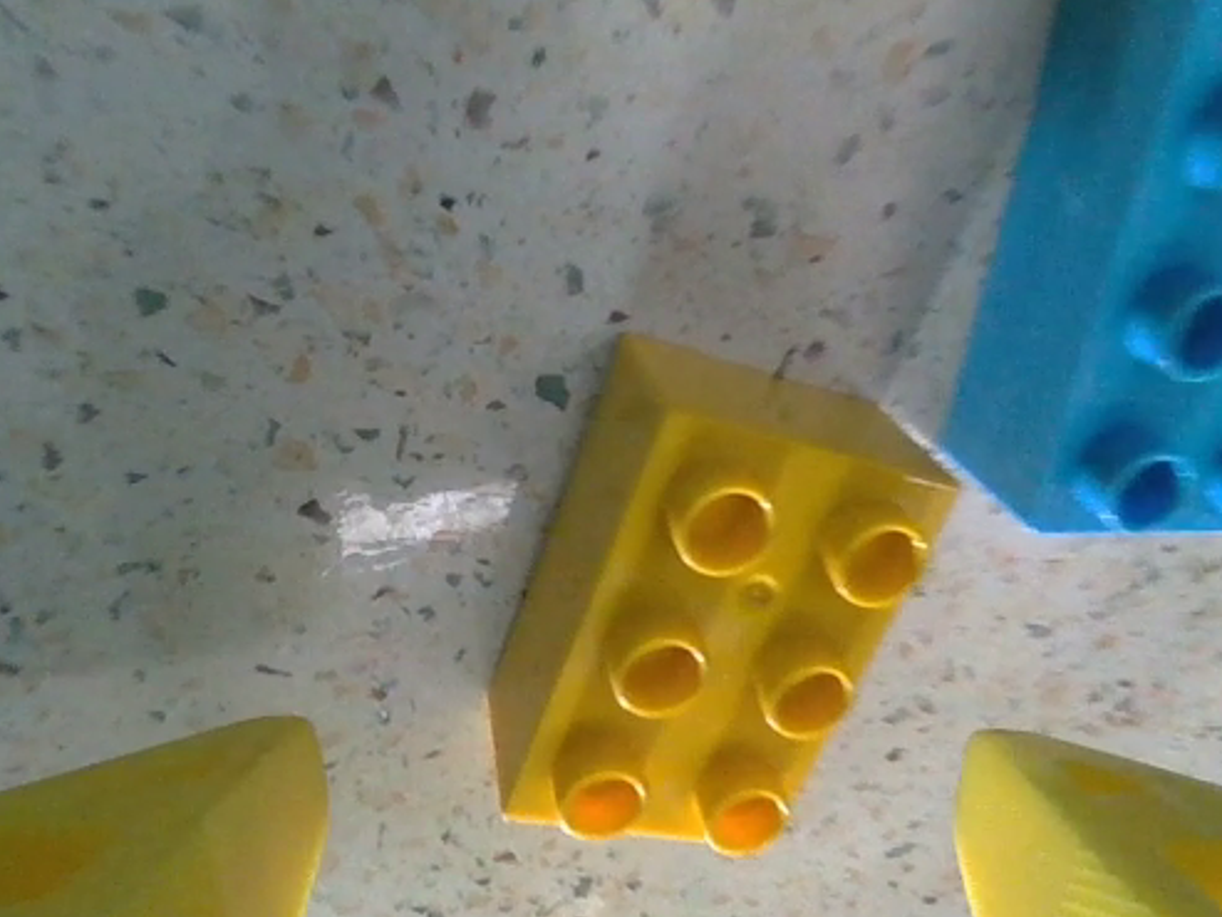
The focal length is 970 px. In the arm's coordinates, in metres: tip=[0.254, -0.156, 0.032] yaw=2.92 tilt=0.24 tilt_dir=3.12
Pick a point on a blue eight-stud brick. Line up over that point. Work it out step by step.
Blue eight-stud brick: at (1208, 201)
Going straight down, the gripper lands at: (627, 746)
Offset right in the image ≈ 0.051 m
Offset up in the image ≈ 0.052 m
Image right, in the arm's axes = (cos(yaw), sin(yaw)) = (cos(2.92), sin(2.92)) = (-0.976, 0.220)
Image up, in the arm's axes = (-sin(yaw), cos(yaw)) = (-0.220, -0.976)
Move = offset right × image right + offset up × image up = 0.051 × (-0.976, 0.220) + 0.052 × (-0.220, -0.976) = (-0.061, -0.040) m
Goal = tip + move = (0.254, -0.156) + (-0.061, -0.040) = (0.193, -0.196) m
Length of the move = √((-0.061)² + (-0.040)²) = 0.073 m
Already lined up (within 0.02 m)? 0.073 ≥ 0.02, so no
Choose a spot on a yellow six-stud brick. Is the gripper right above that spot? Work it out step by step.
Yellow six-stud brick: at (725, 660)
Going straight down, the gripper lands at: (627, 746)
Offset right in the image ≈ 0.011 m
Offset up in the image ≈ 0.008 m
Image right, in the arm's axes = (cos(yaw), sin(yaw)) = (cos(2.92), sin(2.92)) = (-0.976, 0.220)
Image up, in the arm's axes = (-sin(yaw), cos(yaw)) = (-0.220, -0.976)
Move = offset right × image right + offset up × image up = 0.011 × (-0.976, 0.220) + 0.008 × (-0.220, -0.976) = (-0.012, -0.005) m
Goal = tip + move = (0.254, -0.156) + (-0.012, -0.005) = (0.242, -0.161) m
Length of the move = √((-0.012)² + (-0.005)²) = 0.013 m
Lined up (within 0.02 m)? 0.013 < 0.02, so yes
